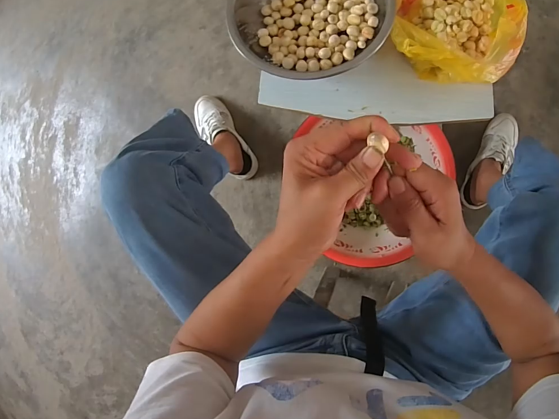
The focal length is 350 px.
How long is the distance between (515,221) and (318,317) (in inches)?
11.63

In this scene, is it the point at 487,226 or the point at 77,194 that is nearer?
the point at 487,226

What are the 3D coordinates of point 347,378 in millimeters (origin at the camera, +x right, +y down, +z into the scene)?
(72, 185, 341)

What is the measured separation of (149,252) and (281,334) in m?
0.207

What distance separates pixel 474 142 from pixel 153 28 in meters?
0.913

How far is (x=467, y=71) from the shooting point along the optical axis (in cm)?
34.3

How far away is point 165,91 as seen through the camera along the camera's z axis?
2.858 feet

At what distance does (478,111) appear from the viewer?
15.51 inches

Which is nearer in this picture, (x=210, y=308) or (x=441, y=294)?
(x=210, y=308)

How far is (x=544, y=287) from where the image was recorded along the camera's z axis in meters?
0.303

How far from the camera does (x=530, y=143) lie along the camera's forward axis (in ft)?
1.480

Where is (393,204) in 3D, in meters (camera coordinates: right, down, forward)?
(0.090, -0.003, 0.265)

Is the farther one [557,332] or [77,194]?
[77,194]

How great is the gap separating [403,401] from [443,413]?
0.136 ft

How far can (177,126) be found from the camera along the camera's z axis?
1.954 feet

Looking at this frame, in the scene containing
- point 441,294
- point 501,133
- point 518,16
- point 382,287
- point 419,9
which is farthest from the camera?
point 382,287

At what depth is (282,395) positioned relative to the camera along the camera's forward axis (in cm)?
26.6

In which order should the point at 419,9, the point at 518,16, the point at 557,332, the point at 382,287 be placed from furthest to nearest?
the point at 382,287 > the point at 419,9 > the point at 518,16 > the point at 557,332

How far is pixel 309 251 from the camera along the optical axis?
0.266 m

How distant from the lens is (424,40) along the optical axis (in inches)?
13.82

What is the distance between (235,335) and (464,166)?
0.612 metres

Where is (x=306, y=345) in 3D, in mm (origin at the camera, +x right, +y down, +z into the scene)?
(33, 180, 430)

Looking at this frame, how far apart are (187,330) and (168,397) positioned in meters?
0.100
